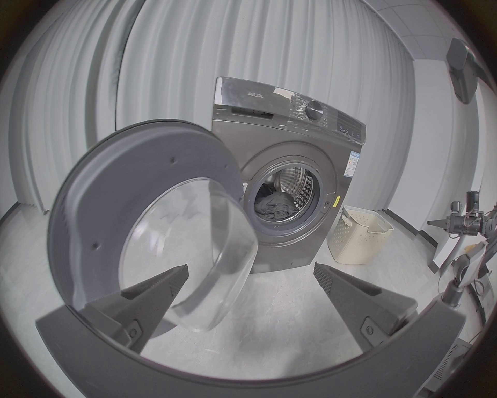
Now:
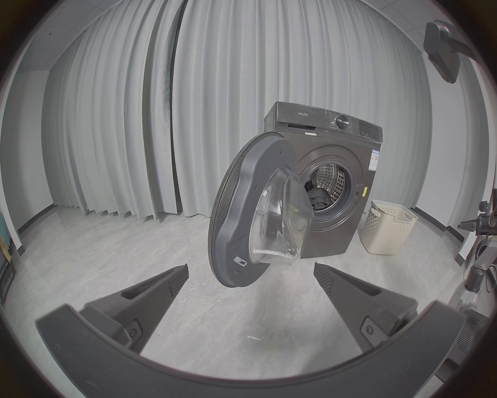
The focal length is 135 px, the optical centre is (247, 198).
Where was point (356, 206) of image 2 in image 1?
[325, 217]
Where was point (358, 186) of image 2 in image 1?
[329, 195]
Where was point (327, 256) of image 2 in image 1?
[289, 269]
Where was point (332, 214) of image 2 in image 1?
[294, 226]
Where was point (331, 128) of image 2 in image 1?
[298, 117]
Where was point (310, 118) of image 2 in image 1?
[266, 101]
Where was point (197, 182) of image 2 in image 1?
hidden
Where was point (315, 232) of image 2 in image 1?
[273, 247]
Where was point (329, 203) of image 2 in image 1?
[292, 211]
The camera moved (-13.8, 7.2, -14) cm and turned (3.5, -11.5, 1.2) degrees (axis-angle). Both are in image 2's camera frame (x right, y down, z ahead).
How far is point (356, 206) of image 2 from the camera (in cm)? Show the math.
Match in image 1: (325, 217)
Lens distortion: too large to triangulate
Depth ≈ 62.7 cm
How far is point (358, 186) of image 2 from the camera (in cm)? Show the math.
Match in image 1: (329, 195)
Lens distortion: too large to triangulate
Depth ≈ 58.8 cm
